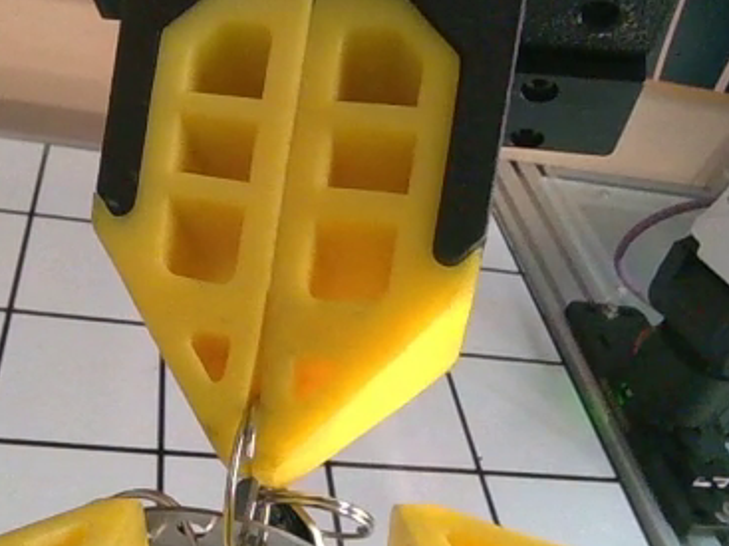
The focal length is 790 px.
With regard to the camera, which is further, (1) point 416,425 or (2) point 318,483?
(1) point 416,425

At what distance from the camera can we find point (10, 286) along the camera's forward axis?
49.6 cm

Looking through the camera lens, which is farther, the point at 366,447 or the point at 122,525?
the point at 366,447

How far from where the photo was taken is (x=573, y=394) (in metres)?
0.594

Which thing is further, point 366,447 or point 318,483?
point 366,447

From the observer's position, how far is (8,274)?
50.5cm

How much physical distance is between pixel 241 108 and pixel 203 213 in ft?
0.048

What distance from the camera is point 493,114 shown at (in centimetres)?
9.8

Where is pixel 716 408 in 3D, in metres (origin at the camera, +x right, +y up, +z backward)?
(0.229, -0.088, -0.552)

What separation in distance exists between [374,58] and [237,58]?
0.019 metres

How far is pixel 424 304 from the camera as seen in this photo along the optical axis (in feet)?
0.319

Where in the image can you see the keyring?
(237, 537)

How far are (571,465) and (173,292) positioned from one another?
484mm

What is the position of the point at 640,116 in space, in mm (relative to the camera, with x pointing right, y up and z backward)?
(274, 158, -826)

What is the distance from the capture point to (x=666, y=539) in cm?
51.5

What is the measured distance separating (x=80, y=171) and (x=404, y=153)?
56.1cm

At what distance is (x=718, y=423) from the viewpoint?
0.570 m

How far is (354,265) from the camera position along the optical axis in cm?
10.3
